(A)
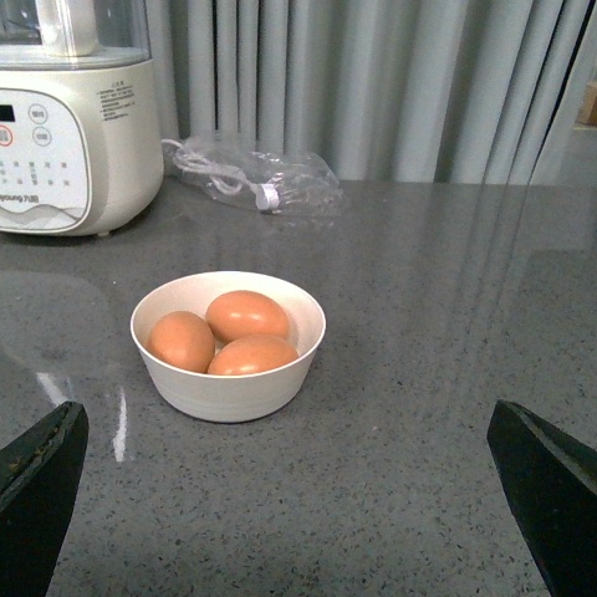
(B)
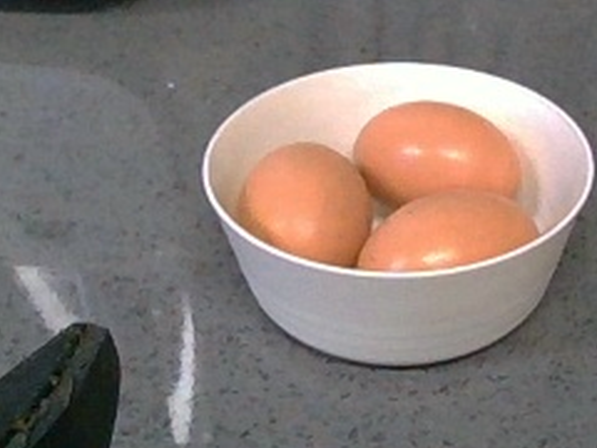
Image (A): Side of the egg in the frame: left.
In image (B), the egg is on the right.
